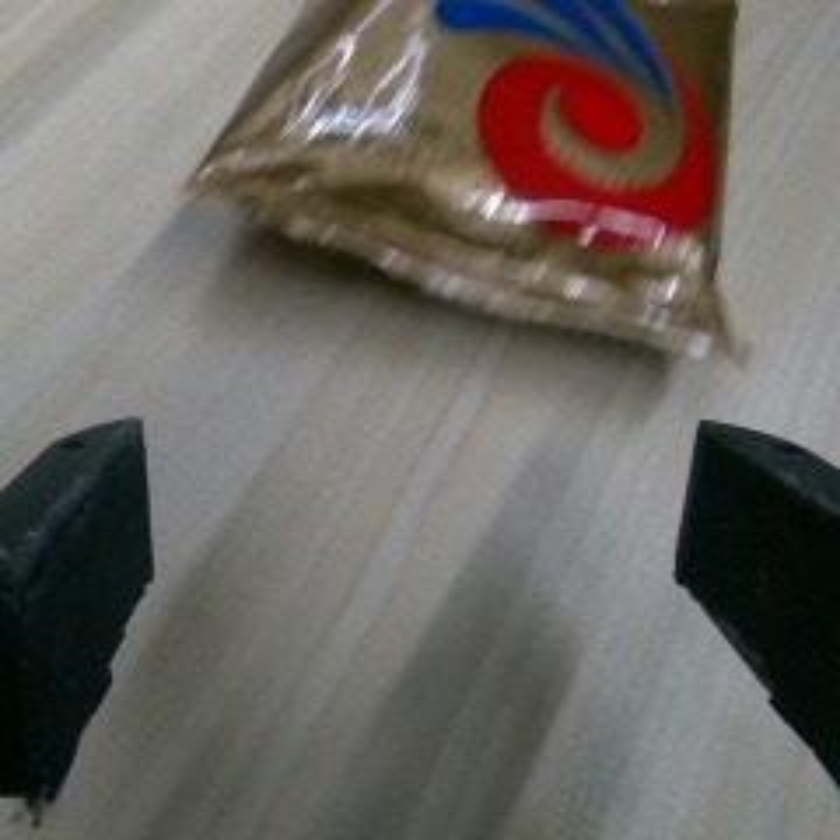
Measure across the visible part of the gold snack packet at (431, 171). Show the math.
Actual span ≈ 9.2 cm
Opposite edges: (201, 167), (722, 178)
Span in pixels = √((722 − 201)² + (178 − 167)²) = 521 px
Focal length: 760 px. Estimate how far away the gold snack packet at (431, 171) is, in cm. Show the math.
Distance = focal length × actual span / span in pixels = 760 × 9.2 / 521 = 13.4 cm
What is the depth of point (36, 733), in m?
0.066
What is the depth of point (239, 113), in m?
0.135
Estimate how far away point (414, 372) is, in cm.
13.9
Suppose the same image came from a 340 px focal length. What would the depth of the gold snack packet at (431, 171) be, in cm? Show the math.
Distance = focal length × actual span / span in pixels = 340 × 9.2 / 521 = 6.0 cm
